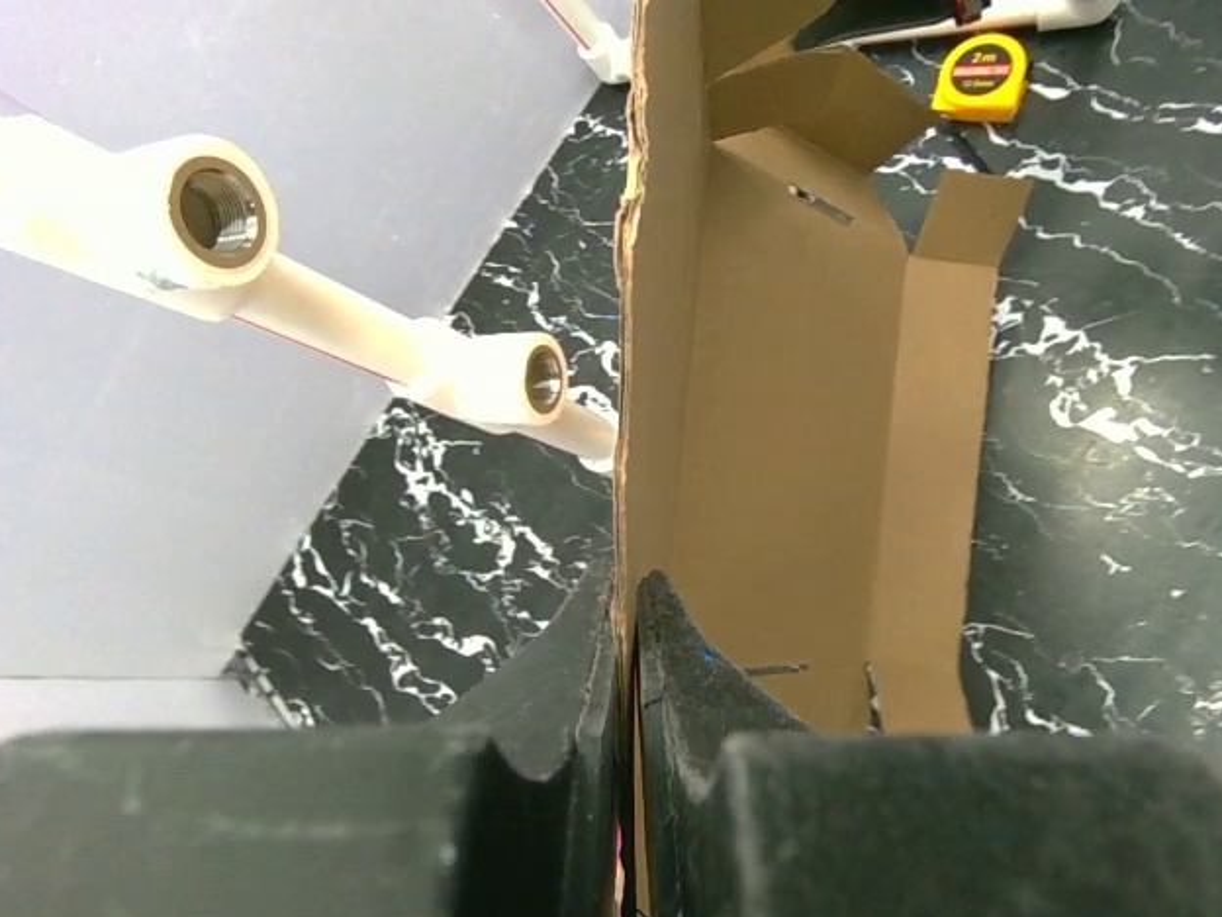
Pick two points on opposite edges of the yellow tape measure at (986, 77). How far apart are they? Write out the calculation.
Actual size: about 5.7 cm
Edge pixels: (940, 73), (1025, 82)
Size in pixels = sqrt((1025 - 940)^2 + (82 - 73)^2) = 85 px
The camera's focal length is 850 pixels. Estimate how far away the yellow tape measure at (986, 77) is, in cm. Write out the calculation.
Depth = focal length * actual size / size in pixels = 850 * 5.7 / 85 = 57.0 cm
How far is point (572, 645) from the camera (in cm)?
10.2
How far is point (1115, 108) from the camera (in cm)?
55.0
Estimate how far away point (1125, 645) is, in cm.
48.3
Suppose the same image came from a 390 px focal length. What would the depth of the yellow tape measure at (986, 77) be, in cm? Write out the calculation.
Depth = focal length * actual size / size in pixels = 390 * 5.7 / 85 = 26.2 cm
